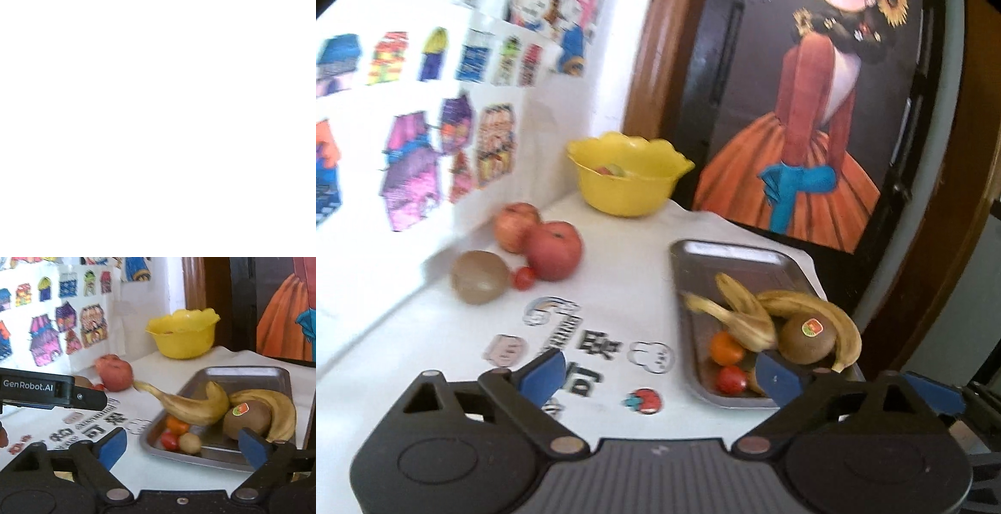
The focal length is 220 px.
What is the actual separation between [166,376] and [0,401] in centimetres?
41.9

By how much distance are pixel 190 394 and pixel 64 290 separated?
36.8 cm

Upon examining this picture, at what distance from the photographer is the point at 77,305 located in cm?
48.6

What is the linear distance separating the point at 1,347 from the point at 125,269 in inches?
15.51

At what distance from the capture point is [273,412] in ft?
0.83

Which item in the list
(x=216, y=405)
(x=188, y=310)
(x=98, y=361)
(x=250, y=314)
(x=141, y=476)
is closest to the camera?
(x=141, y=476)

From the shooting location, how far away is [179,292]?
70.2cm

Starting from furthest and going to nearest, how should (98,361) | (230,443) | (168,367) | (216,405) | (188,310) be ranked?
1. (188,310)
2. (168,367)
3. (98,361)
4. (216,405)
5. (230,443)

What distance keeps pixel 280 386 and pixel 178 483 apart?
281 millimetres

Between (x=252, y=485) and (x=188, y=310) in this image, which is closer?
(x=252, y=485)

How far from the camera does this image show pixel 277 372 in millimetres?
414

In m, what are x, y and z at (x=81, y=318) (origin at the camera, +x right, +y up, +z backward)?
(-0.191, 0.161, -0.504)

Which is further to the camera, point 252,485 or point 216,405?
point 216,405

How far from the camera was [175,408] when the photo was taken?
0.29 metres

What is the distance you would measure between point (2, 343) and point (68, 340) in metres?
0.16

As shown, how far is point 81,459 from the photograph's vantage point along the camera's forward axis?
0.08 metres

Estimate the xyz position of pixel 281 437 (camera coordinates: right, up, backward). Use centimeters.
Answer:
(14.2, -6.3, -22.2)

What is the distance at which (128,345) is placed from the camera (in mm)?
638

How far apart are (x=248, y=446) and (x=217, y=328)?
706 mm

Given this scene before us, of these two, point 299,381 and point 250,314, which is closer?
point 299,381

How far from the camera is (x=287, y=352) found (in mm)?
765

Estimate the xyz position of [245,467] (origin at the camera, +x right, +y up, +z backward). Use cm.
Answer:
(9.4, -9.1, -21.5)

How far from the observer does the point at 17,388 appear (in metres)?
0.12
